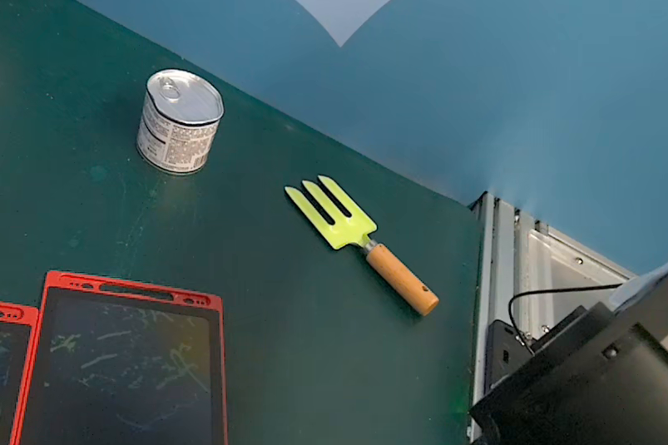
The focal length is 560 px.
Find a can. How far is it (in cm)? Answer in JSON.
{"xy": [182, 110], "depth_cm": 51.2}
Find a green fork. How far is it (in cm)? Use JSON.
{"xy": [338, 217], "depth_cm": 57.7}
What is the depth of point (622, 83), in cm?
58.6
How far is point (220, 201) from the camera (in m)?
0.542
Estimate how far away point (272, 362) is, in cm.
45.5
